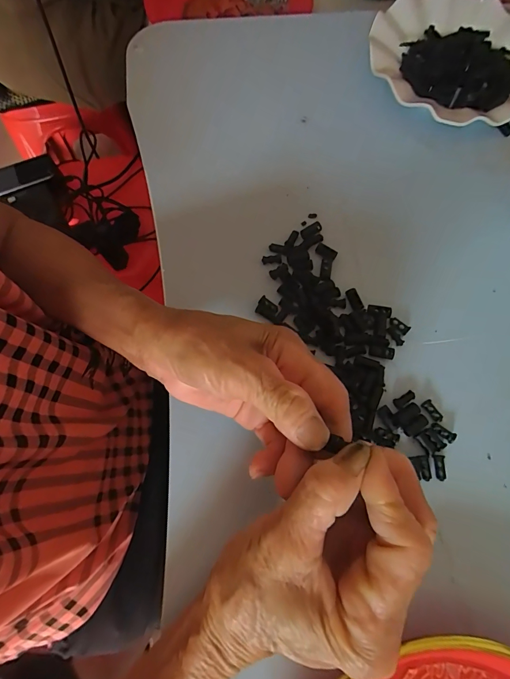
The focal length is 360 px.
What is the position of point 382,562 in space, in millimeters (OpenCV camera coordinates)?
(52, 90, 147)

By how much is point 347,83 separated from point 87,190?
460mm

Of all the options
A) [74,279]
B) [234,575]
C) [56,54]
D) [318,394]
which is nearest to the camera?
[234,575]

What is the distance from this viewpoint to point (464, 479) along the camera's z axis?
0.247 metres

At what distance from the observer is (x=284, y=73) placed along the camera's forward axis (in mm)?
376

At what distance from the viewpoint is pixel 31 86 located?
68.3cm

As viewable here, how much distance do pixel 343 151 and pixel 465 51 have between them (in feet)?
0.461

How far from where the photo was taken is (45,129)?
0.893 m

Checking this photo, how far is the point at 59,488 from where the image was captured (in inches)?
11.24

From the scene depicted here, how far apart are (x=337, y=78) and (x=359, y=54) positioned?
0.027 meters

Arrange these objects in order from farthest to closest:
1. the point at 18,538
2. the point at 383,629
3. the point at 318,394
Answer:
the point at 18,538 → the point at 318,394 → the point at 383,629

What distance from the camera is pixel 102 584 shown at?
13.55 inches

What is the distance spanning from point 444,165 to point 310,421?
33.4 cm

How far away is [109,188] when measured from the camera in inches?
24.98

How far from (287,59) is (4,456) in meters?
0.438

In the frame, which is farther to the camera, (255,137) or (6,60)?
(6,60)

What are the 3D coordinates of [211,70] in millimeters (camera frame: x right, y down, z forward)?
(-51, -322, 415)

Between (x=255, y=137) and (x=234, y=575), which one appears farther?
(x=255, y=137)

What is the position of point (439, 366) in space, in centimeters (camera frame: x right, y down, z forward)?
(14.5, 2.1, 27.7)

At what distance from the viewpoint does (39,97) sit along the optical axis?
70.5 cm

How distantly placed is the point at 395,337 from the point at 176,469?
0.627ft

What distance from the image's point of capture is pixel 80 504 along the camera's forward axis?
30.8 centimetres

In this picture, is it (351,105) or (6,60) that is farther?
(6,60)
